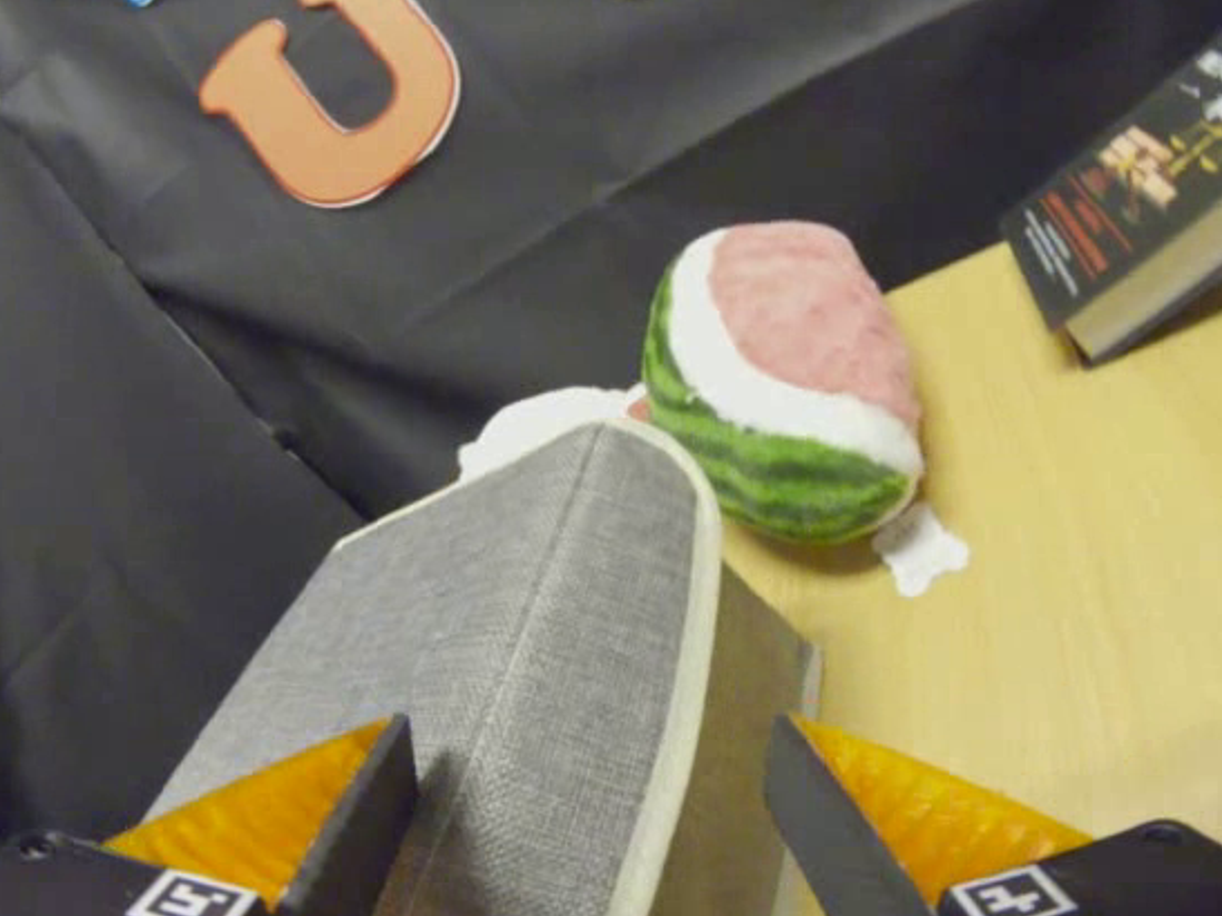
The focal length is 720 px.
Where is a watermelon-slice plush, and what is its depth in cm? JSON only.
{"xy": [787, 378], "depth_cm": 33.5}
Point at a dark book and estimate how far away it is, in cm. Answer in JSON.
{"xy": [1185, 191], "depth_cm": 28.8}
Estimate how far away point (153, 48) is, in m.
0.707
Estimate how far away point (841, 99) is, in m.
0.577
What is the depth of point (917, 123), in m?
0.568
